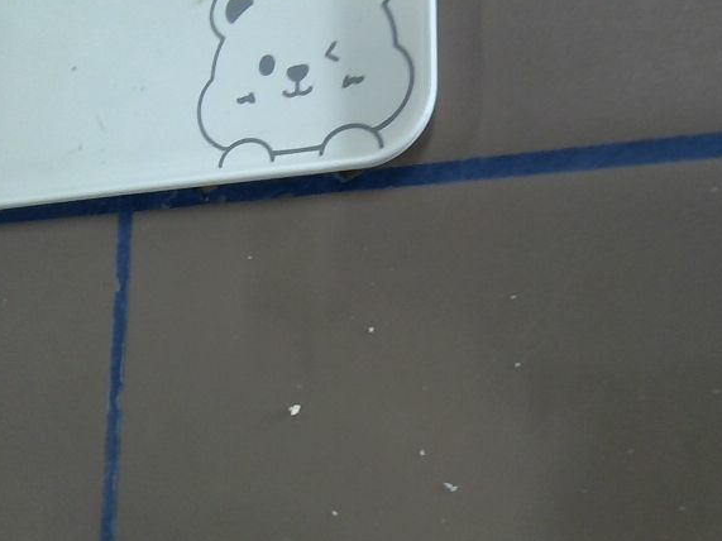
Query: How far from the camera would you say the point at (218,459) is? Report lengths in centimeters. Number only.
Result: 28.6
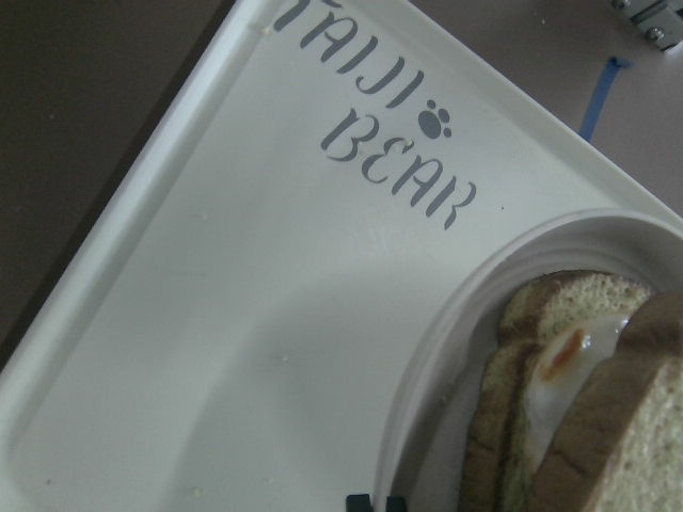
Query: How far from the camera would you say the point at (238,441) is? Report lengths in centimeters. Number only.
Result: 20.0
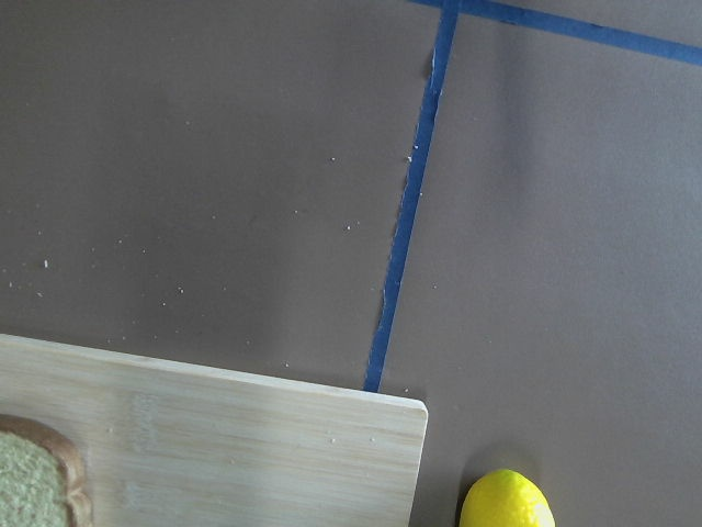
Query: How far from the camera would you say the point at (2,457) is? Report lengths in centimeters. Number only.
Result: 29.1
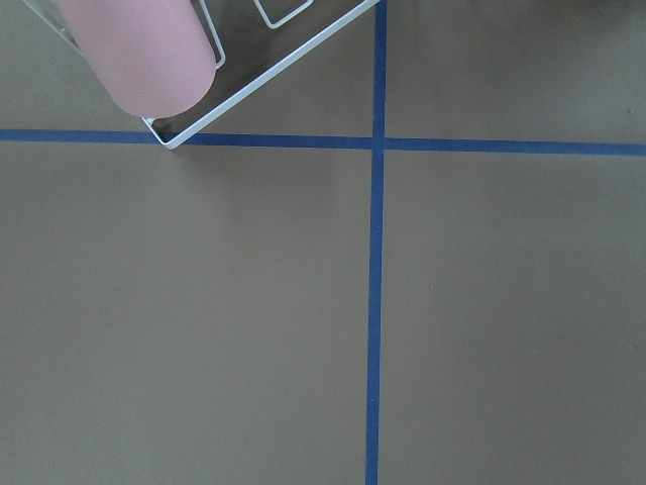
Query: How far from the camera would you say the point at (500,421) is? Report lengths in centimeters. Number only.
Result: 36.9
